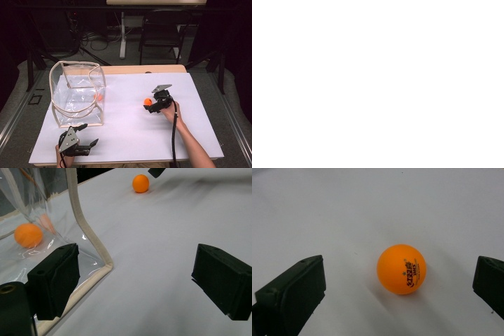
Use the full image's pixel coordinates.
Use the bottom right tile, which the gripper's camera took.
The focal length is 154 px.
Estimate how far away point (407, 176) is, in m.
0.207
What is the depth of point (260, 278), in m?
0.139
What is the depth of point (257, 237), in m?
0.158
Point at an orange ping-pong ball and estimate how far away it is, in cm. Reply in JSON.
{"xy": [401, 269], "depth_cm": 10.7}
